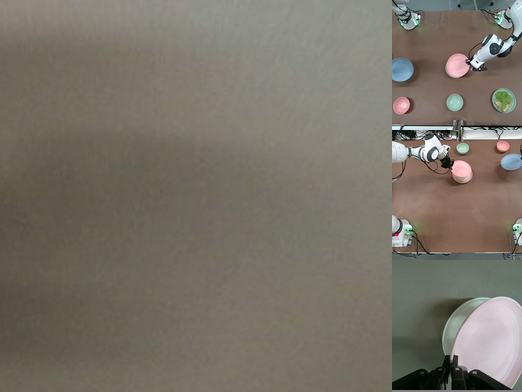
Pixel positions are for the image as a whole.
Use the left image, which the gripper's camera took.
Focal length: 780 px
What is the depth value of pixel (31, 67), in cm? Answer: ~28.2 cm.
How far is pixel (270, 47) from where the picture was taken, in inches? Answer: ~11.2 in.
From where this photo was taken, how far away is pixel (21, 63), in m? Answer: ~0.282 m.
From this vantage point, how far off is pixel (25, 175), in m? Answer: ~0.290 m.
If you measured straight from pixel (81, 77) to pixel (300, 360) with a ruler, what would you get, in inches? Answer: ~5.4 in.
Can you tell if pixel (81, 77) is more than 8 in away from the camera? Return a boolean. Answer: True
